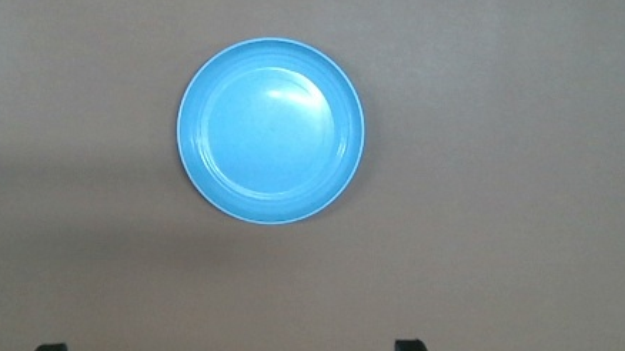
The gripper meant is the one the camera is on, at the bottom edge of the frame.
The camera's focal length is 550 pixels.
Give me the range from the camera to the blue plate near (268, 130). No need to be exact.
0.60 m
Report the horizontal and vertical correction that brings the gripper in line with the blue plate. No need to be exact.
Right by 0.01 m / up by 0.03 m
